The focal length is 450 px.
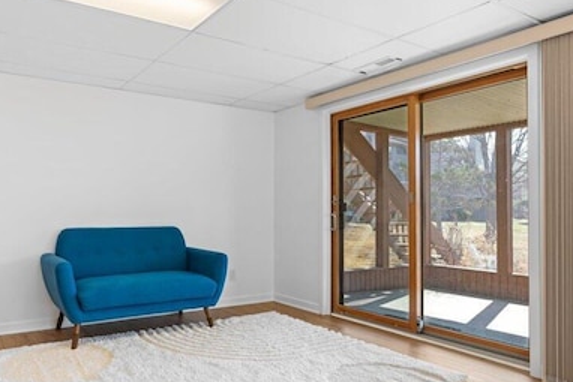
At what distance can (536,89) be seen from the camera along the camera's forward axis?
10.7ft

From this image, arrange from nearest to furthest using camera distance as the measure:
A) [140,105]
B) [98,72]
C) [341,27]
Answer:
1. [341,27]
2. [98,72]
3. [140,105]

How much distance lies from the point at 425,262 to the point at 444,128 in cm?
115

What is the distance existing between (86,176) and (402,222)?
9.56 ft

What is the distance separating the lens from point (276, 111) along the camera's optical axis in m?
5.37

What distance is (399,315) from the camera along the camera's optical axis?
4.19 m

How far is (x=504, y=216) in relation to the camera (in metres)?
3.69

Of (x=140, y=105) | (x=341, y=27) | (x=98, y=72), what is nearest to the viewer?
(x=341, y=27)

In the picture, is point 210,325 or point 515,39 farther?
point 210,325

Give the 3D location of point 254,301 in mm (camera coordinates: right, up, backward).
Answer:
(-393, -1273, -5074)

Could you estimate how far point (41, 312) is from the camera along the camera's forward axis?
3.60 metres

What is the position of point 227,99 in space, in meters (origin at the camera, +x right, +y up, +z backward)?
(-0.65, 0.97, -4.72)

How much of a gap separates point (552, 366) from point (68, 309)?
10.4 feet

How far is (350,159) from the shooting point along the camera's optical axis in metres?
4.74

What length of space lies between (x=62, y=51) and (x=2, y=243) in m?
1.69

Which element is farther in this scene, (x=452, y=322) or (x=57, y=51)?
(x=452, y=322)

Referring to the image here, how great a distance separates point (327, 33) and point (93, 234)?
100 inches

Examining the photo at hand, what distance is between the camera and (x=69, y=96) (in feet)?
12.6

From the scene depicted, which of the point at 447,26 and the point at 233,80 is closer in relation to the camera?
the point at 447,26

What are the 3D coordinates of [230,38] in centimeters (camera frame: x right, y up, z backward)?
(-41, 106, -311)

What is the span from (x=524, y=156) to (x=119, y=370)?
10.5 feet

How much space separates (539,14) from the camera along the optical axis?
3050mm

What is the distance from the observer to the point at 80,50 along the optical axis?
123 inches
